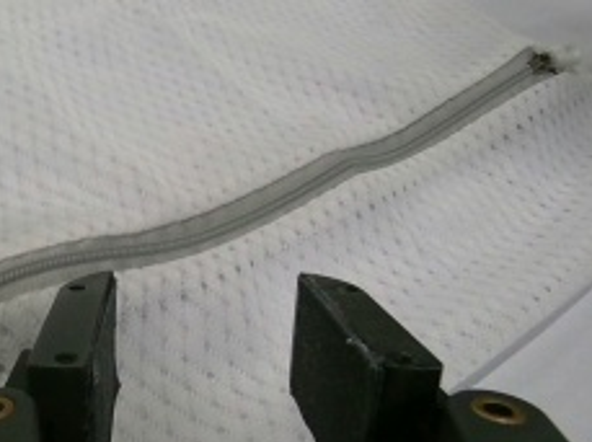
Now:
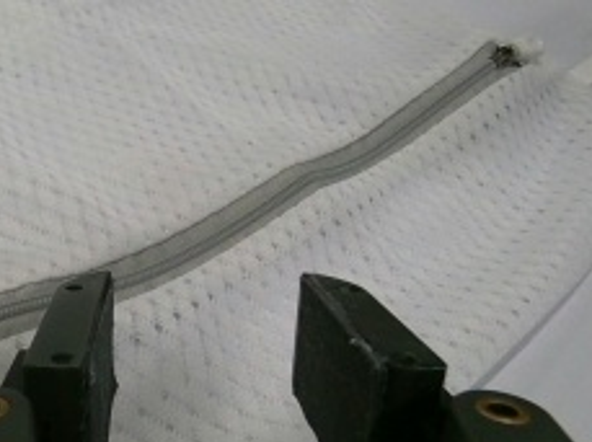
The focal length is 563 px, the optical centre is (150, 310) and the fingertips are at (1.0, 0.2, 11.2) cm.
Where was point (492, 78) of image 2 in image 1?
[528, 83]
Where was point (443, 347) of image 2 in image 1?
[465, 324]
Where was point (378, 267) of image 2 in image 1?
[408, 250]
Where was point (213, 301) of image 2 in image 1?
[253, 267]
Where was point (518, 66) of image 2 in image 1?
[554, 73]
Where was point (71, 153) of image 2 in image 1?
[126, 127]
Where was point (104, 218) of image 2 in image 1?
[157, 186]
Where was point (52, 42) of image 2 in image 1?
[110, 25]
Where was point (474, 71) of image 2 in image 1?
[511, 75]
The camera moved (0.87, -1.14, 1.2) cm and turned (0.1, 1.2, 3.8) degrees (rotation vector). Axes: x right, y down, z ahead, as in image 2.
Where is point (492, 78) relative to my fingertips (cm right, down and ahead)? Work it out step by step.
Same point in image 1: (528, 83)
Lens distortion: small, but the shift is too small to rely on once the turn is undone
Estimated depth ≈ 20.6 cm
Right of the camera ≈ 12.7 cm
Down from the camera ≈ -8.6 cm
Offset = (right, down, depth) − fingertips = (12.7, -8.6, 20.6) − (1.0, 0.2, 11.2) = (11.7, -8.8, 9.4) cm
Between the fingers? no
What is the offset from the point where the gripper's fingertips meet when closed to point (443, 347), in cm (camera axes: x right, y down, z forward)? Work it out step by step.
Same point in image 1: (465, 324)
Lens distortion: small
Without the rotation = (465, 324) rotated by (-0.1, -1.2, -3.8) degrees = (450, 305)
Shift in y = 305 − 347 = -42 px
Pixels from centre = 305 − 310 = -5 px
Depth = (focal length × move down − pixels from centre × move ahead) / shift = (563 × (-1.14) − (-5) × 1.2) / (-42) = (-641.82 − (-6)) / (-42) = -635.82 / (-42) = 15.1 cm
Right of the camera = (x − centre x) × depth / focal length = (443 − 150) × 15.1 / 563 = 7.9 cm
Down from the camera = (y − centre y) × depth / focal length = (347 − 310) × 15.1 / 563 = 1.0 cm
Offset = (right, down, depth) − fingertips = (7.9, 1.0, 15.1) − (1.0, 0.2, 11.2) = (6.9, 0.8, 3.9) cm
Between the fingers? no
